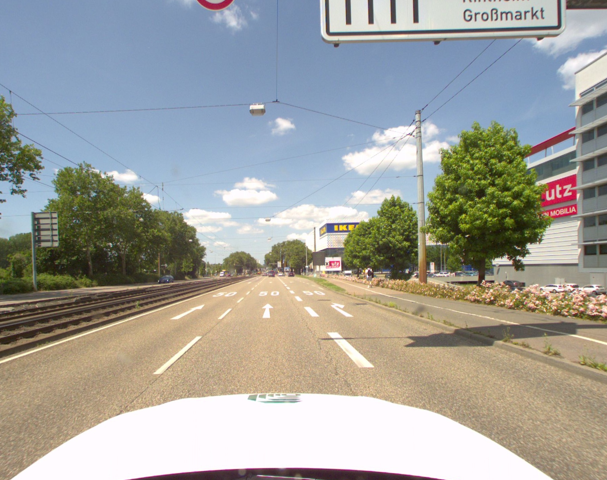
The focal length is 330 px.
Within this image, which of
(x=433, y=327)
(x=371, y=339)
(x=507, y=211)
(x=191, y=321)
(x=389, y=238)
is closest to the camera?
(x=371, y=339)

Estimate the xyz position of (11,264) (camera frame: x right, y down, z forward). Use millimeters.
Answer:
(-34018, 2683, 34325)

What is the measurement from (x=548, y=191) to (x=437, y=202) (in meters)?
3.80

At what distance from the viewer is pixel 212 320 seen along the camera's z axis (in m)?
10.6

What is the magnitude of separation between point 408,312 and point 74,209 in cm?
4394

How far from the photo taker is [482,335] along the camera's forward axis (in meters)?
7.44

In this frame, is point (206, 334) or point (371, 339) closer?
point (371, 339)

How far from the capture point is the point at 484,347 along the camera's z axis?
271 inches

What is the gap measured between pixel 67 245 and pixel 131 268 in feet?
45.9

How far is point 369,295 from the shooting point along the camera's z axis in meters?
18.7

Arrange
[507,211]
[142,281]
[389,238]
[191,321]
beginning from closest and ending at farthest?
[191,321], [507,211], [389,238], [142,281]

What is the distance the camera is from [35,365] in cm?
522

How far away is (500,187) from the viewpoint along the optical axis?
13.8 metres

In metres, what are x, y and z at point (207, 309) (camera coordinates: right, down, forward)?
(-4.35, 3.06, 13.96)

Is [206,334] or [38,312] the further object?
[38,312]

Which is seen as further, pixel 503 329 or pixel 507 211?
pixel 507 211

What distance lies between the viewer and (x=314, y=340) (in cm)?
732

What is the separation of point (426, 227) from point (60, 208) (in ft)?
136

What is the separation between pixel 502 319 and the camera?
363 inches

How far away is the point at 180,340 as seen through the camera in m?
7.30

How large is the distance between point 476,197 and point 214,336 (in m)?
14.8

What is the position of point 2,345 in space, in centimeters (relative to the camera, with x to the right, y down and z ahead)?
(-711, 244, 676)

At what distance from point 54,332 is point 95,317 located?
2401 millimetres
